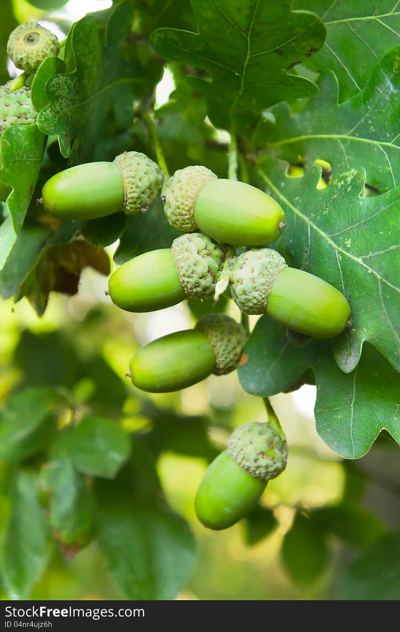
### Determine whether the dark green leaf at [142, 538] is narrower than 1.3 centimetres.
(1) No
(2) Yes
1

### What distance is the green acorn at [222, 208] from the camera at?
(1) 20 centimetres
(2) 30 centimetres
1

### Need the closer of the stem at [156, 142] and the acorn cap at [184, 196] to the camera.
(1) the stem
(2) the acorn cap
2

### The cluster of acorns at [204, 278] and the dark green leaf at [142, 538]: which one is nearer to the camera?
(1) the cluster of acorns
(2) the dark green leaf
1

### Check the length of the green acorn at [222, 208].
3 centimetres

